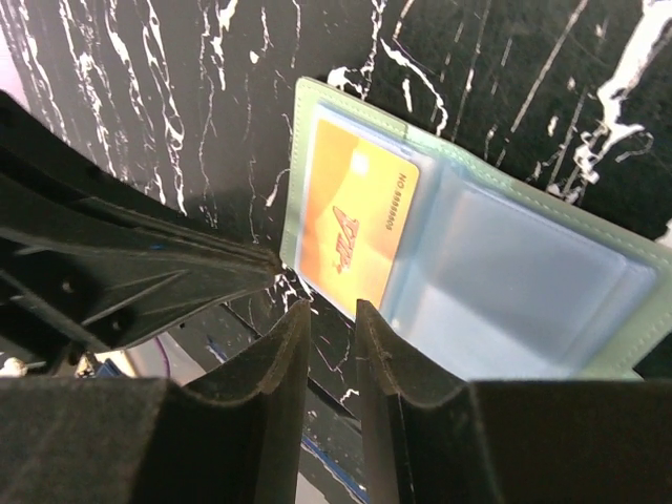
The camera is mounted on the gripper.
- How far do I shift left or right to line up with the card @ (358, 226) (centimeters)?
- 1.1 cm to the right.
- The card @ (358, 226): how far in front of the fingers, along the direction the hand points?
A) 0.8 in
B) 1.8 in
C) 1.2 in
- B)
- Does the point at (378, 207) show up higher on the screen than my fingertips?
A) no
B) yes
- B)
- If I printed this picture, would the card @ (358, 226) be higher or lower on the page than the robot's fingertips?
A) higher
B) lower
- A)
